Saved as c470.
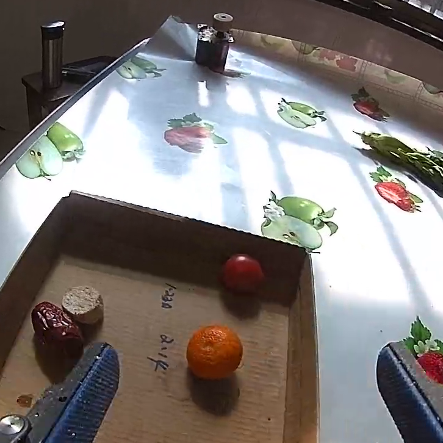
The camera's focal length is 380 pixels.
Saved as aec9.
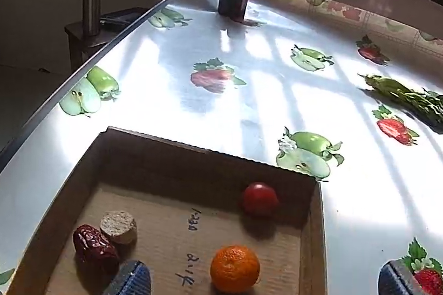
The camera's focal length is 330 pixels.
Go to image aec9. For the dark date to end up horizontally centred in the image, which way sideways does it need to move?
right
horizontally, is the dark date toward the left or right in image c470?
left
